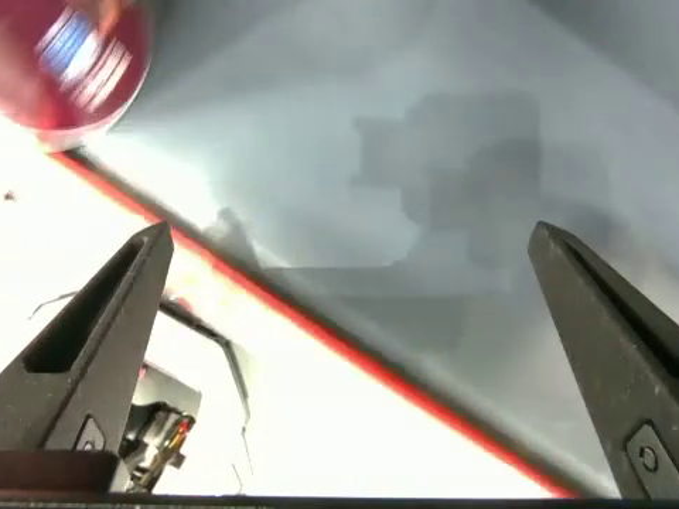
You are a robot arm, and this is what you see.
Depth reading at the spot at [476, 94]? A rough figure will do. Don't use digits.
Eighteen centimetres.
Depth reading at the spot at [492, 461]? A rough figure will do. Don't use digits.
Seventeen centimetres.
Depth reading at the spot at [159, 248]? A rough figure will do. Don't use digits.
Eleven centimetres.
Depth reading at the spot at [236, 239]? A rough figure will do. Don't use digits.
Sixteen centimetres.
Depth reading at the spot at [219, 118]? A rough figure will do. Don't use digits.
Sixteen centimetres.
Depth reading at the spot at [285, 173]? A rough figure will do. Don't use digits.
Sixteen centimetres.
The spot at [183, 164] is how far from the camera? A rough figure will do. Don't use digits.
Sixteen centimetres.
